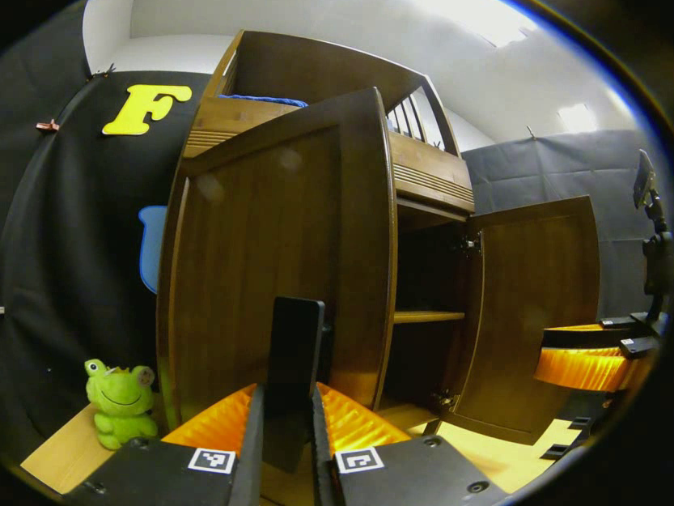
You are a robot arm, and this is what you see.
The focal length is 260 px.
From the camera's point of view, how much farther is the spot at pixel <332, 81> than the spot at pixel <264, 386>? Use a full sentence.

The front-to-back separation from the spot at pixel <264, 386> back to the spot at pixel <332, 81> is 58.4 centimetres.

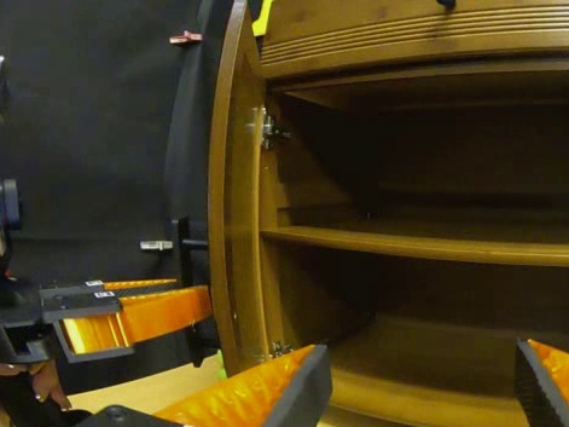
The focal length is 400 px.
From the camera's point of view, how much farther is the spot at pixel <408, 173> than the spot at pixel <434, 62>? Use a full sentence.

The front-to-back separation from the spot at pixel <434, 62> back to the spot at pixel <408, 173> is 39.1 centimetres.

